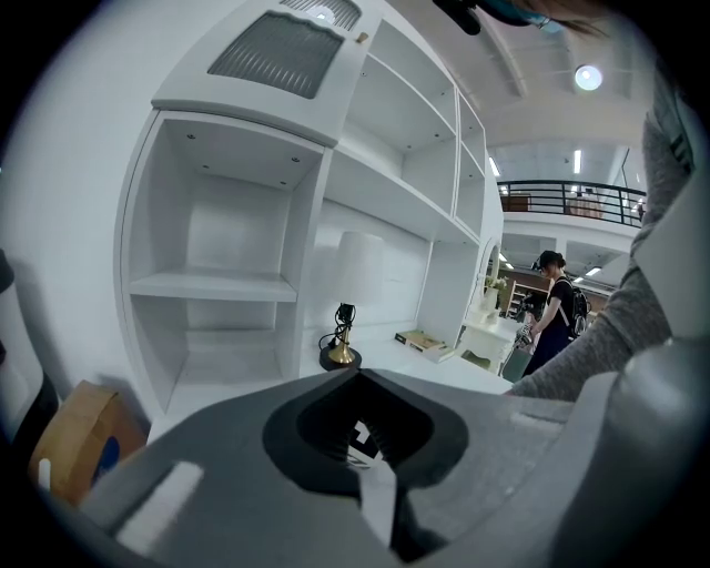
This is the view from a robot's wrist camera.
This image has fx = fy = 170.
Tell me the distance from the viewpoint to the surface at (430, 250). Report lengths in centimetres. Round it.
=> 81 cm
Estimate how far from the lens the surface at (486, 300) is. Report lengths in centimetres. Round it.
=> 152 cm
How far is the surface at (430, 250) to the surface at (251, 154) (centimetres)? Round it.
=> 82 cm
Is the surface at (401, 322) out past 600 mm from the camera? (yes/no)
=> yes
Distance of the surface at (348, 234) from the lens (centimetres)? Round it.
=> 39 cm
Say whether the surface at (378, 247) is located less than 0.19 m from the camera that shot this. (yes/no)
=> no
